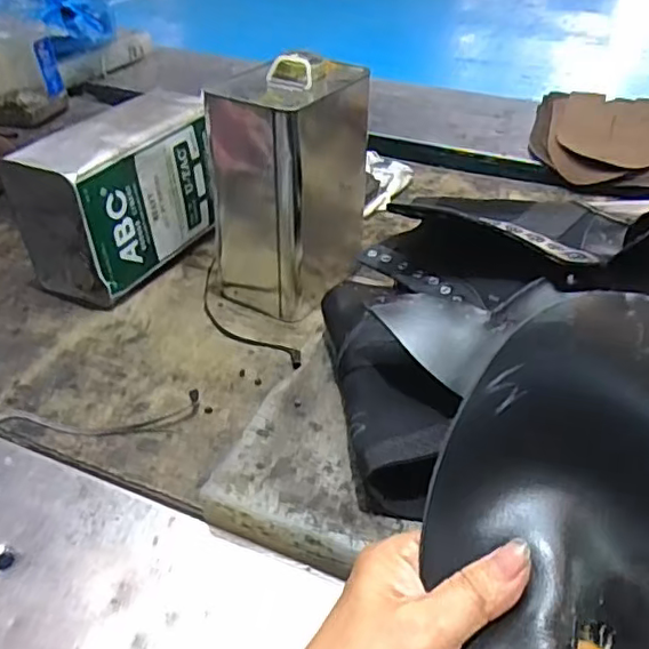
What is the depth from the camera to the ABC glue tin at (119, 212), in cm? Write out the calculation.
Edges: (9, 205), (205, 128)
True span across the view ≈ 23.7 cm
Span in pixels = √((205 − 9)² + (205 − 128)²) = 211 px
Focal length ≈ 660 px
Distance from the camera = focal length × true span / span in pixels = 660 × 23.7 / 211 = 74.1 cm
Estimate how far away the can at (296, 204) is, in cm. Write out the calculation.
Edges: (290, 52), (290, 321)
True span across the view ≈ 28.5 cm
Span in pixels = 321 − 52 = 269 px
Distance from the camera = focal length × true span / span in pixels = 660 × 28.5 / 269 = 69.9 cm
